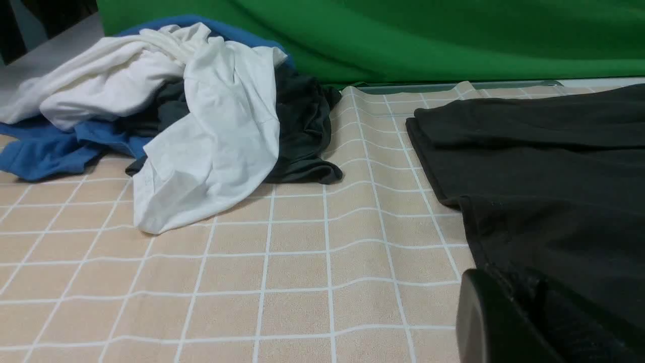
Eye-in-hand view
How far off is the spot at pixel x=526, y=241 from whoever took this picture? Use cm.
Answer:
Its depth is about 34.4 cm.
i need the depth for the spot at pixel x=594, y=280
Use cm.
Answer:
Around 31.4 cm.
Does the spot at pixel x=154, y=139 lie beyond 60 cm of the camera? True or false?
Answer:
false
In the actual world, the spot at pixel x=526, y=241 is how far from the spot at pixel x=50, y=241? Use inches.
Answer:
~14.7 in
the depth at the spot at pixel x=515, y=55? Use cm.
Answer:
That's 60.7 cm.
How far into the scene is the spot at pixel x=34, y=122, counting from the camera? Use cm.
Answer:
About 54.5 cm.
